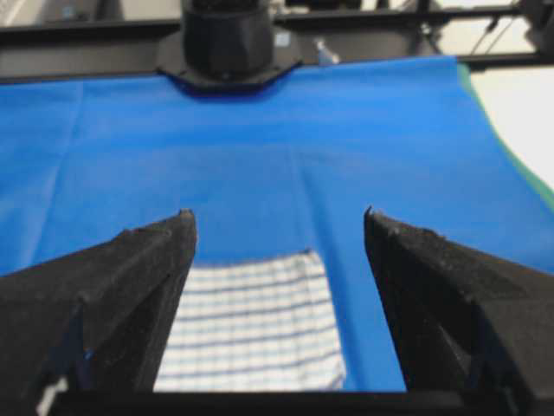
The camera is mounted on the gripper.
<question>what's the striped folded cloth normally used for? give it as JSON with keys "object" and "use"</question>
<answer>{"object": "striped folded cloth", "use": "wiping or drying things"}</answer>
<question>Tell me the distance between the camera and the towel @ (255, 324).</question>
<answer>About 17.8 inches</answer>
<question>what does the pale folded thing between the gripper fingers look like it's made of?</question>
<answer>It looks like soft woven fabric.</answer>
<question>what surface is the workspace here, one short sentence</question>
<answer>It's a flat surface covered with a blue sheet.</answer>
